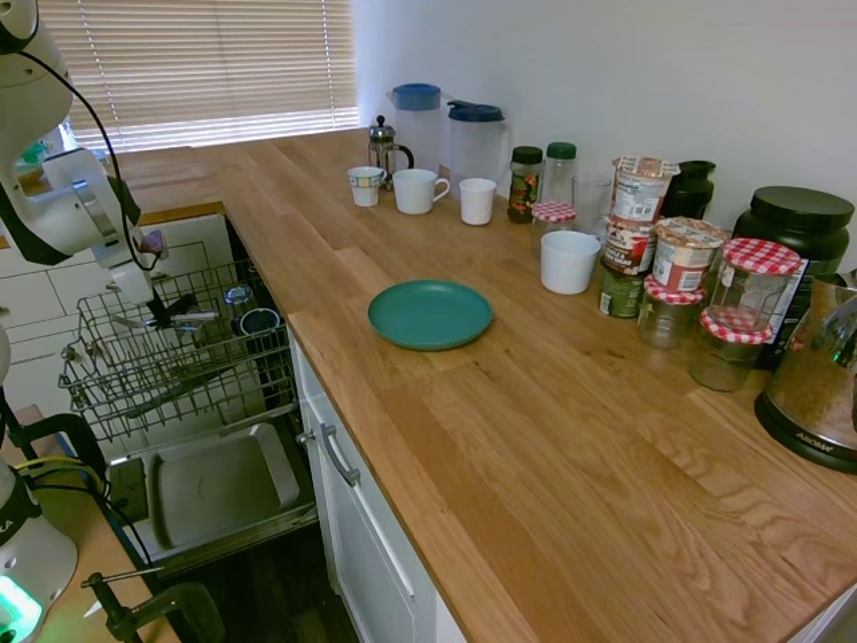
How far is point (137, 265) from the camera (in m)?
0.901
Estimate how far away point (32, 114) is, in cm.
62.7
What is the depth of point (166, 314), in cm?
105.0
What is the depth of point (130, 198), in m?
0.832
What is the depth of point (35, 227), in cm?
75.5
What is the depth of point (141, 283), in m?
0.912
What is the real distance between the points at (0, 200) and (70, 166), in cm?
14.3
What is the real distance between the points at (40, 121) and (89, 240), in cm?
21.7
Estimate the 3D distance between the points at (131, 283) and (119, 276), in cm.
2.1
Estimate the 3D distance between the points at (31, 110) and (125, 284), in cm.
34.1
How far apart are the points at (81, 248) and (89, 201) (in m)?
0.080
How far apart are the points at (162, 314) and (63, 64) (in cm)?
51.7
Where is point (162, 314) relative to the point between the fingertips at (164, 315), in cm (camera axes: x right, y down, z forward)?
0.4, -0.3, -1.3
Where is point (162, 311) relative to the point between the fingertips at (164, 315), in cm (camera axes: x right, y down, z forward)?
0.6, -0.8, -1.7
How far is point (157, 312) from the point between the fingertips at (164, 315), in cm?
2.2
